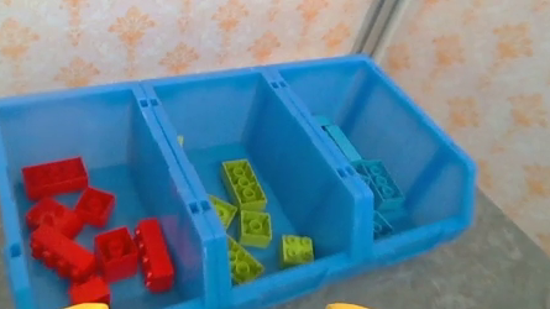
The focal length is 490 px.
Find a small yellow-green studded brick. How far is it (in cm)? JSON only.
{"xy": [297, 247], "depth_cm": 50.3}
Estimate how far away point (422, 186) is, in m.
0.567
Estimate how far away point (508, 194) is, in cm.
68.1
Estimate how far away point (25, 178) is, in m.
0.502
